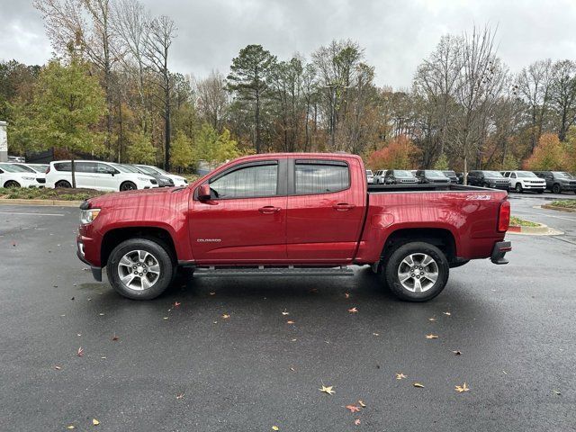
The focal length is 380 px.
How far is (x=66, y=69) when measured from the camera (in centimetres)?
1585

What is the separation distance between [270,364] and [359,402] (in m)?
0.90

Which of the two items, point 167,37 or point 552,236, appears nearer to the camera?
point 552,236

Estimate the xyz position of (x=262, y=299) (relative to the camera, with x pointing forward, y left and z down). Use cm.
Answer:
(525, 35, 114)

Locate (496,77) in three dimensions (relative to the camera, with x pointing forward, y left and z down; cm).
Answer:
(1579, -857, -568)

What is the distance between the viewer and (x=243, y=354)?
371cm

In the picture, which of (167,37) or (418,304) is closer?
(418,304)

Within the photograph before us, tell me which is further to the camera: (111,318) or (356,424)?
(111,318)

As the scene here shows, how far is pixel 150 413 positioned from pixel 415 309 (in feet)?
11.2

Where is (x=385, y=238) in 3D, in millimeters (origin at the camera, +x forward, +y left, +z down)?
(4988, -1269, 287)

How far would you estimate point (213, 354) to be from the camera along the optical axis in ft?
12.1

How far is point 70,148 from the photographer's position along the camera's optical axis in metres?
16.8

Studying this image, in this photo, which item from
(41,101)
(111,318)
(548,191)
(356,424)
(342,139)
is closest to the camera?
(356,424)

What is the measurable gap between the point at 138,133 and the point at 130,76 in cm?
623

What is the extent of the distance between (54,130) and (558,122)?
59.3 meters

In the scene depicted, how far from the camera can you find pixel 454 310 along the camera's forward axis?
494 centimetres

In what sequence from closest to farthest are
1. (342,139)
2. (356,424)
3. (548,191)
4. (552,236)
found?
(356,424), (552,236), (342,139), (548,191)

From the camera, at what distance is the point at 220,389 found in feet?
10.2

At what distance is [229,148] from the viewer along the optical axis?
130 feet

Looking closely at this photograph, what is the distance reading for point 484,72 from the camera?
14.1 meters

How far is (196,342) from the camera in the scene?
3.93 meters

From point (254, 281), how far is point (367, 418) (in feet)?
11.6

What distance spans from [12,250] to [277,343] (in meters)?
6.74
